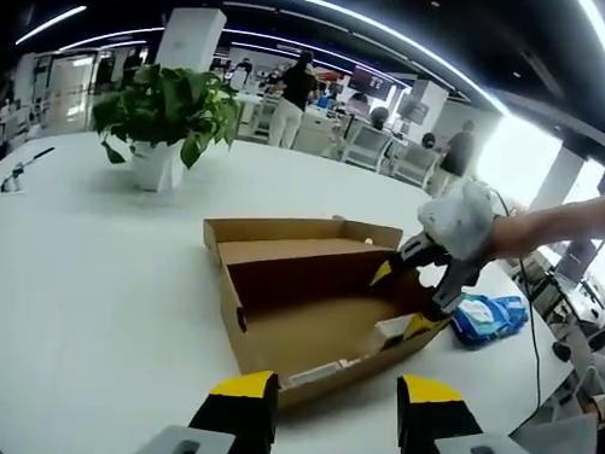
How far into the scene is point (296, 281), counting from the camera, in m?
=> 0.344
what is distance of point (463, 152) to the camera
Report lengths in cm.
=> 284.0
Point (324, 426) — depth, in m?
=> 0.216
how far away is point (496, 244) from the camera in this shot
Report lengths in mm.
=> 236
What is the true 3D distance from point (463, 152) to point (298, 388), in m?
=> 3.603
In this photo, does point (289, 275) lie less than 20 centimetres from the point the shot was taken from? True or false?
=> False
